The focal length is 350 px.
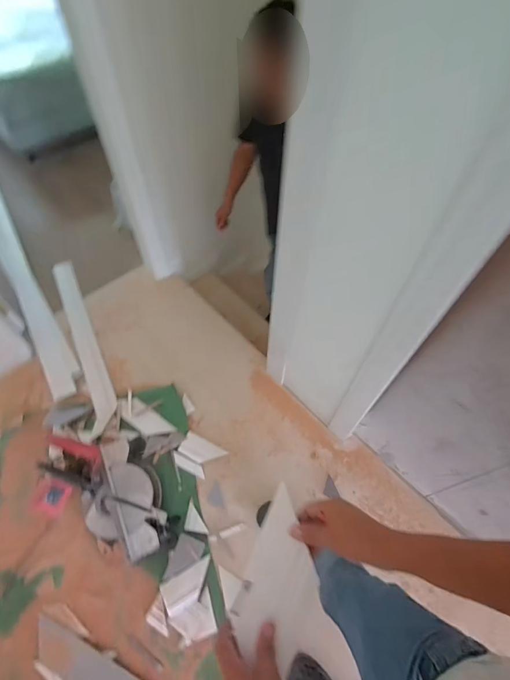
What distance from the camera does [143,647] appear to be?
110.9cm

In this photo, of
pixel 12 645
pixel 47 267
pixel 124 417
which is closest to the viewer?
pixel 12 645

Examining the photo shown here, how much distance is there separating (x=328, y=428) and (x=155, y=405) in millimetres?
766

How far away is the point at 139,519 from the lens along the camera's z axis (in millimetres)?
1239

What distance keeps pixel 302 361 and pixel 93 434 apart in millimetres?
922

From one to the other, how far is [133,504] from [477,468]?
1.14 metres

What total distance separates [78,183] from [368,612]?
257.4cm

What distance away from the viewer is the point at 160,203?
5.147ft

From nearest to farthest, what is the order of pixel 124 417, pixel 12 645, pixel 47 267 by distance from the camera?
pixel 12 645 → pixel 124 417 → pixel 47 267

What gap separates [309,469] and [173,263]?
1.24m

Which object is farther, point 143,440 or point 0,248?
point 0,248

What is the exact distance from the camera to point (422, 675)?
50.8 cm

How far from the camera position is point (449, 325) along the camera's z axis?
0.84m

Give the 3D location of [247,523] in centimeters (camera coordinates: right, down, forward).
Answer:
(-2.7, 68.9, 131.3)

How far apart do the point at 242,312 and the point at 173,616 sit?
1.51m

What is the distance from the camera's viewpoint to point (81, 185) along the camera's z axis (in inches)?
88.62

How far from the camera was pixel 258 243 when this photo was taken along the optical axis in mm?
2147

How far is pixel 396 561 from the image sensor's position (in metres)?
0.43

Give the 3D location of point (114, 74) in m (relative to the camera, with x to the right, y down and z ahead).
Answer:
(-0.471, -0.891, 1.176)

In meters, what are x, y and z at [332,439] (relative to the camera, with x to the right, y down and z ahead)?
(0.333, 0.425, 1.498)

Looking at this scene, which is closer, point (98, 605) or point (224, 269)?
point (98, 605)

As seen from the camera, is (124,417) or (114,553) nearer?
(114,553)

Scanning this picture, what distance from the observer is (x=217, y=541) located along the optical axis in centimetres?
127.2
